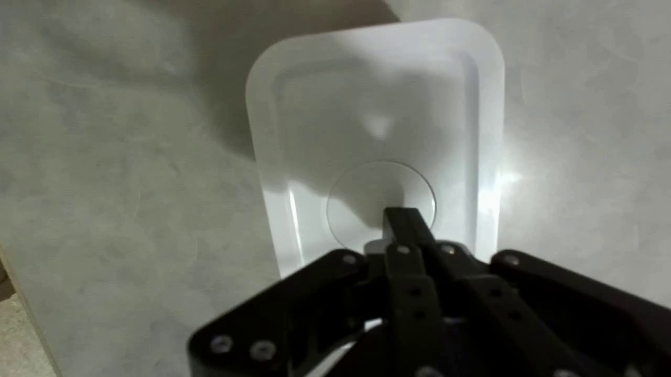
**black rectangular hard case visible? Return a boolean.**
False

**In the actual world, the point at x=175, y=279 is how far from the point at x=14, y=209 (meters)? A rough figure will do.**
0.17 m.

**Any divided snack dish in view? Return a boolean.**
False

